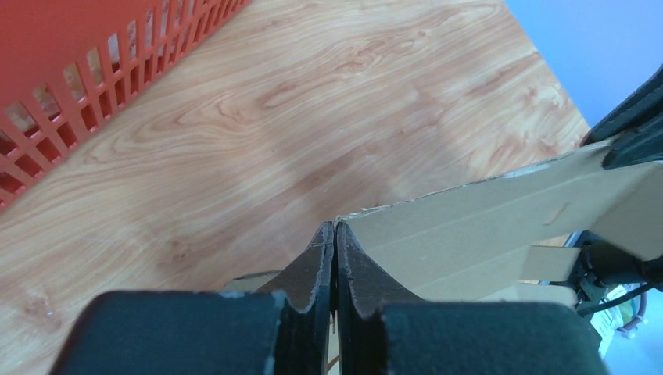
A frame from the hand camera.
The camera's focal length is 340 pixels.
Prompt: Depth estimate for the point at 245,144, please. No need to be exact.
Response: 322mm

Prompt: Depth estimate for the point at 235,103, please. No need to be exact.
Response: 331mm

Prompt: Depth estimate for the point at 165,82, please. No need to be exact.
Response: 306mm

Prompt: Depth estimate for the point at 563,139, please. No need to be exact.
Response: 568mm

